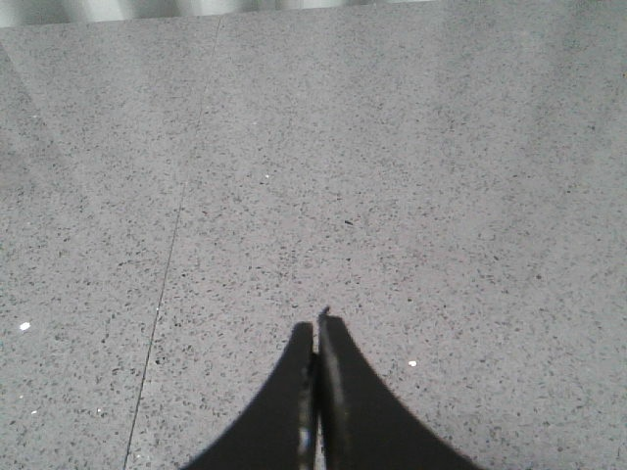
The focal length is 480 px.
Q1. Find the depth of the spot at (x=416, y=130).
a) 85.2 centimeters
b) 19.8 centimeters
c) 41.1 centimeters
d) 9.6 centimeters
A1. c)

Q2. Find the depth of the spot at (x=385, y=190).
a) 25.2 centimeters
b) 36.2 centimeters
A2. b)

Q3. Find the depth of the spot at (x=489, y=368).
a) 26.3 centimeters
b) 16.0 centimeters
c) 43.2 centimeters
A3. a)

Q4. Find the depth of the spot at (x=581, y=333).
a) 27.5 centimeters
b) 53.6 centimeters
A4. a)

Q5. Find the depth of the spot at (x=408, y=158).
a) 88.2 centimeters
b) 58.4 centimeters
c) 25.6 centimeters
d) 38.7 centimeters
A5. d)

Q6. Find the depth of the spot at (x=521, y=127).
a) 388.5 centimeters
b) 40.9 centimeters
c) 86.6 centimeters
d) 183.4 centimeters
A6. b)

